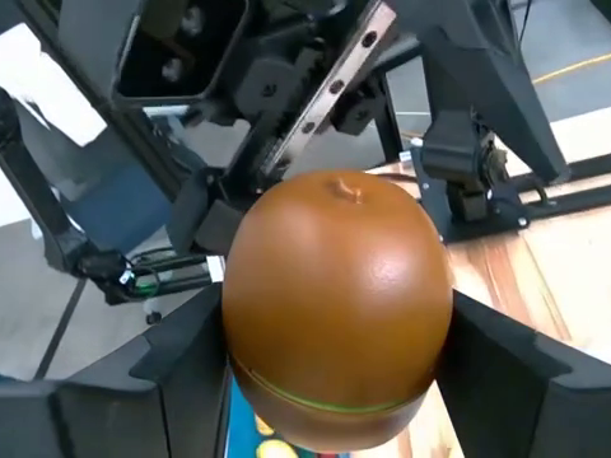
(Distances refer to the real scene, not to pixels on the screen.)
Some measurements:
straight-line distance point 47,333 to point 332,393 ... 2444 mm.
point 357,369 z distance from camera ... 74 mm.
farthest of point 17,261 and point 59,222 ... Point 17,261.
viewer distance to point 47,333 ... 2058 mm.
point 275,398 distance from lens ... 80 mm.
